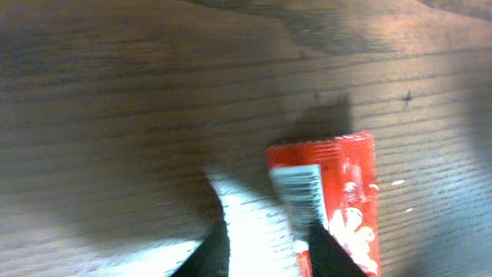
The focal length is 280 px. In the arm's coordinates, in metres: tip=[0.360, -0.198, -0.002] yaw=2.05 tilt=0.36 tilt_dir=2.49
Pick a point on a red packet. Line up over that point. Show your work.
Red packet: at (322, 172)
Spot straight below the gripper: (257, 223)
Gap right in the image ~ 0.016 m
Gap up in the image ~ 0.024 m
Image right, in the arm's axes = (cos(yaw), sin(yaw)) = (cos(2.05), sin(2.05)) = (-0.461, 0.887)
Image up, in the arm's axes = (-sin(yaw), cos(yaw)) = (-0.887, -0.461)
Move = gap right * image right + gap up * image up = 0.016 * (-0.461, 0.887) + 0.024 * (-0.887, -0.461) = (-0.029, 0.003) m
Goal = tip + move = (0.360, -0.198) + (-0.029, 0.003) = (0.331, -0.195) m
Length of the move = sqrt((-0.029)**2 + 0.003**2) = 0.029 m
Lined up before moving (within 0.02 m)? 0.029 >= 0.02, so no
